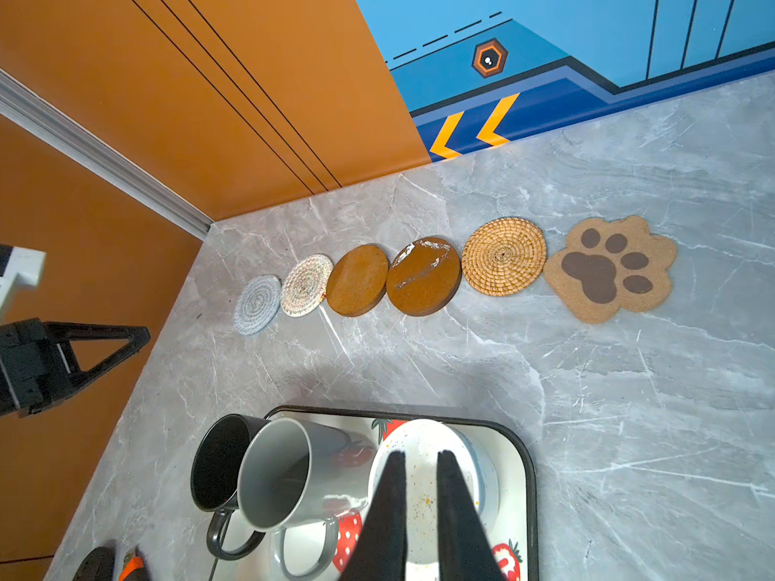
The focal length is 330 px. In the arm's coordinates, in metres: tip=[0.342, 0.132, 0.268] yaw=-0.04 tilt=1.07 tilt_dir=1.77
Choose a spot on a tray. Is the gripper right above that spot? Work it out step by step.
Tray: at (512, 535)
Going straight down, the gripper lands at: (536, 486)
Gap right in the picture ≈ -0.027 m
Gap up in the picture ≈ -0.034 m
Picture right, in the arm's axes = (cos(yaw), sin(yaw)) = (cos(-0.04), sin(-0.04)) = (0.999, -0.040)
Picture up, in the arm's axes = (-sin(yaw), cos(yaw)) = (0.040, 0.999)
Move = gap right × picture right + gap up × picture up = -0.027 × (0.999, -0.040) + (-0.034) × (0.040, 0.999) = (-0.028, -0.033) m
Target = tip + move = (0.342, 0.132) + (-0.028, -0.033) = (0.314, 0.099) m
Distance to move = √((-0.028)² + (-0.033)²) = 0.043 m
Lined up (within 0.02 m)? 0.043 ≥ 0.02, so no
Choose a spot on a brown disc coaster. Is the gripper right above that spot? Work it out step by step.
Brown disc coaster: at (422, 283)
Going straight down, the gripper lands at: (536, 486)
Gap right in the picture ≈ -0.107 m
Gap up in the picture ≈ 0.221 m
Picture right, in the arm's axes = (cos(yaw), sin(yaw)) = (cos(-0.04), sin(-0.04)) = (0.999, -0.040)
Picture up, in the arm's axes = (-sin(yaw), cos(yaw)) = (0.040, 0.999)
Move = gap right × picture right + gap up × picture up = -0.107 × (0.999, -0.040) + 0.221 × (0.040, 0.999) = (-0.098, 0.225) m
Target = tip + move = (0.342, 0.132) + (-0.098, 0.225) = (0.244, 0.357) m
Distance to move = √((-0.098)² + 0.225²) = 0.245 m
Lined up (within 0.02 m)? 0.245 ≥ 0.02, so no
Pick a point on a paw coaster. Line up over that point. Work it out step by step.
Paw coaster: at (606, 275)
Going straight down, the gripper lands at: (536, 486)
Gap right in the picture ≈ 0.105 m
Gap up in the picture ≈ 0.180 m
Picture right, in the arm's axes = (cos(yaw), sin(yaw)) = (cos(-0.04), sin(-0.04)) = (0.999, -0.040)
Picture up, in the arm's axes = (-sin(yaw), cos(yaw)) = (0.040, 0.999)
Move = gap right × picture right + gap up × picture up = 0.105 × (0.999, -0.040) + 0.180 × (0.040, 0.999) = (0.112, 0.176) m
Target = tip + move = (0.342, 0.132) + (0.112, 0.176) = (0.454, 0.308) m
Distance to move = √(0.112² + 0.176²) = 0.209 m
Lined up before the move (within 0.02 m)? 0.209 ≥ 0.02, so no
